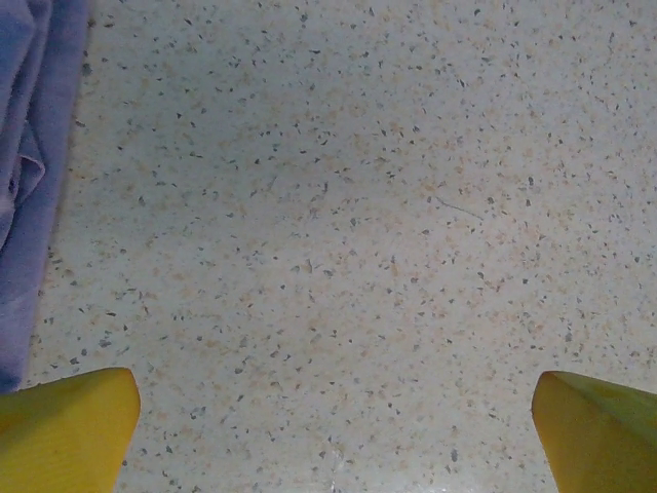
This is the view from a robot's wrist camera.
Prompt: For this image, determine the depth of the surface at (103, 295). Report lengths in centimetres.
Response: 15.6cm

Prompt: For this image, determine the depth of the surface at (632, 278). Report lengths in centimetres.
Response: 21.7cm

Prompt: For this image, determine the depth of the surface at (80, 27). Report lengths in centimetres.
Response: 15.5cm

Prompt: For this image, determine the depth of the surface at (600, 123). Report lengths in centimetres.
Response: 21.8cm

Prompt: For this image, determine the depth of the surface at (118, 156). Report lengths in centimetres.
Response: 16.0cm

